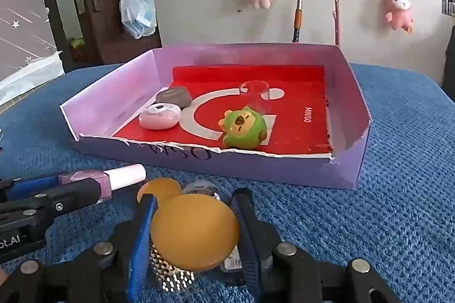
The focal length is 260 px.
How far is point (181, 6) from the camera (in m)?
1.406
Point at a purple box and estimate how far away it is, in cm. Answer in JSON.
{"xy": [101, 109], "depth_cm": 33.9}
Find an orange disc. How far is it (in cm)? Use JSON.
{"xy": [193, 229], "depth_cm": 10.1}
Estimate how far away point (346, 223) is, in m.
0.161
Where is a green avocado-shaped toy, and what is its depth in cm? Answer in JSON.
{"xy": [244, 126], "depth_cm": 24.4}
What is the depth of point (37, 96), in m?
0.597
